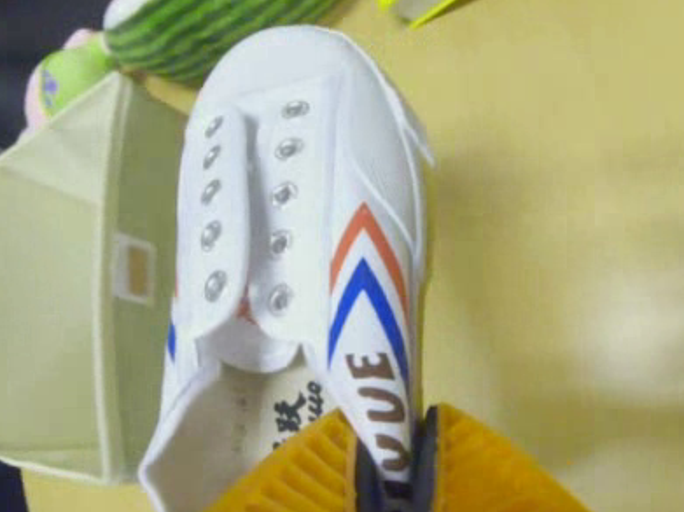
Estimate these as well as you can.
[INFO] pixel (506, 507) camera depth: 9.9 cm
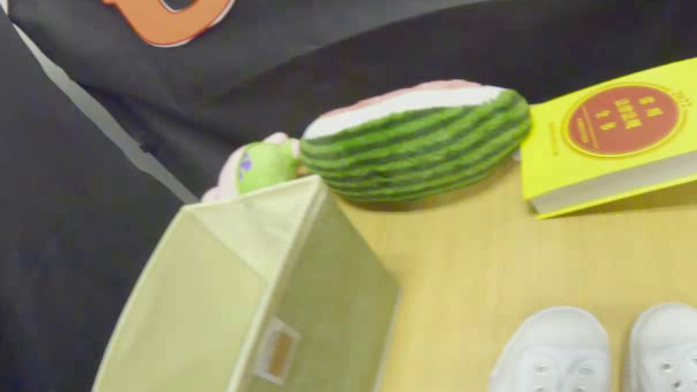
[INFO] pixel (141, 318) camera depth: 29.0 cm
